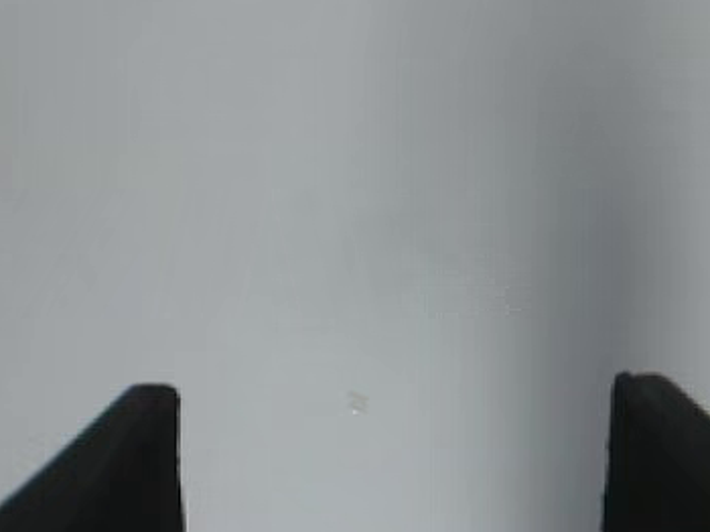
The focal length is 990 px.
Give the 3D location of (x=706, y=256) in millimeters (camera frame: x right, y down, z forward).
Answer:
(144, -4, 401)

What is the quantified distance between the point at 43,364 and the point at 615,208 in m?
0.245

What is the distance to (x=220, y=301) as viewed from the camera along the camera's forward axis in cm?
41.7

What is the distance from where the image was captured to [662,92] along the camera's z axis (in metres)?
0.405

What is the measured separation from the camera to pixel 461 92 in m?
0.411

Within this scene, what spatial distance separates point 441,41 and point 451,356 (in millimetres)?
131

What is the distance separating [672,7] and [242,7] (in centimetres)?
17.9

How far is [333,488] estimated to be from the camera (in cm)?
41.1

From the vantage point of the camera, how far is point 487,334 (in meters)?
0.407

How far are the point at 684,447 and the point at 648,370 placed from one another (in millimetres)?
318

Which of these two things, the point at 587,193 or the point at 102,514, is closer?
the point at 102,514

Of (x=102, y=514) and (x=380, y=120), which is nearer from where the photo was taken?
(x=102, y=514)

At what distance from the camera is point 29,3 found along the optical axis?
427 millimetres

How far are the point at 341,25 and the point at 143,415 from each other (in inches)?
13.02

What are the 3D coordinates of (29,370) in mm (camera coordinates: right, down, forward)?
(-134, 43, 422)

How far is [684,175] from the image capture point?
403mm

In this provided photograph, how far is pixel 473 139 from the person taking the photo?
0.410 m

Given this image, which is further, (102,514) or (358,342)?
(358,342)

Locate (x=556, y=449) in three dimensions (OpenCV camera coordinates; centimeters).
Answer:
(8.2, 7.5, 40.4)

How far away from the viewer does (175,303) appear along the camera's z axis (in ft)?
1.372

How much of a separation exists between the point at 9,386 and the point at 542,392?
0.220m
